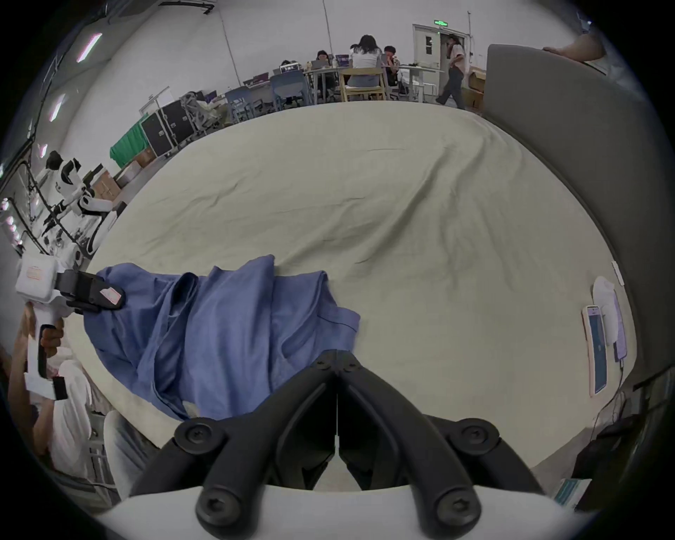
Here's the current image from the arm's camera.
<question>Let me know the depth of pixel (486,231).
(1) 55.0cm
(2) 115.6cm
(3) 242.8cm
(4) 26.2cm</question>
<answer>(4)</answer>
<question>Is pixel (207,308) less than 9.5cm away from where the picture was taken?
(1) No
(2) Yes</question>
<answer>(1)</answer>
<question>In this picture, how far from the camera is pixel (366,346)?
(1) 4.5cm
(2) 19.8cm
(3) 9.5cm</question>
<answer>(2)</answer>
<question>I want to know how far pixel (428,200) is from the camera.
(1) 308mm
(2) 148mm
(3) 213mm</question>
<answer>(1)</answer>
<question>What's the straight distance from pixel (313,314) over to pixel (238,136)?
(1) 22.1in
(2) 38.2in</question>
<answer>(2)</answer>
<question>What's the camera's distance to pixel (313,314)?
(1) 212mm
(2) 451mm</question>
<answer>(1)</answer>
